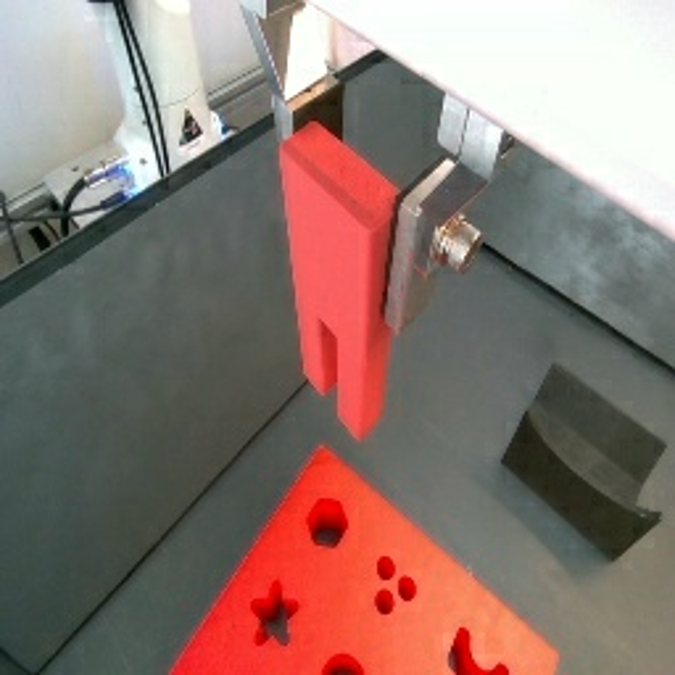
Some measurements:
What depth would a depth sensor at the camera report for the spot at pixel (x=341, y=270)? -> 12.9cm
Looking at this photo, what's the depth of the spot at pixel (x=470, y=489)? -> 43.0cm
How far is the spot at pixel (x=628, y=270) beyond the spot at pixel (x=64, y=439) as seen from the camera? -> 16.5cm
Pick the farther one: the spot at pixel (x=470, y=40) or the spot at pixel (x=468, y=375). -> the spot at pixel (x=468, y=375)
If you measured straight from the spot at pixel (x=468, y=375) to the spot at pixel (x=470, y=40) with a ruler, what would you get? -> 45.8cm
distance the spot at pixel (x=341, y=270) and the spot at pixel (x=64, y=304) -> 33.1cm
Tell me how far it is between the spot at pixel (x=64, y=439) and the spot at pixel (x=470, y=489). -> 39.0cm
